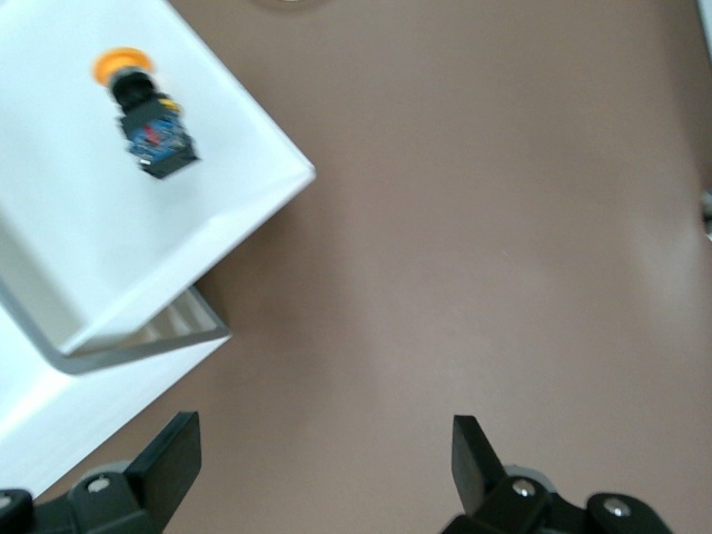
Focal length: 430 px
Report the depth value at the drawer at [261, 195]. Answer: 274 mm.
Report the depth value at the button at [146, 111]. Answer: 280 mm.
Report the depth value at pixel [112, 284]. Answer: 298 mm.
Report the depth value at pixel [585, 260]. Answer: 492 mm.
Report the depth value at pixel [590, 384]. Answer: 482 mm.
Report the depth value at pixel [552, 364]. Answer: 486 mm.
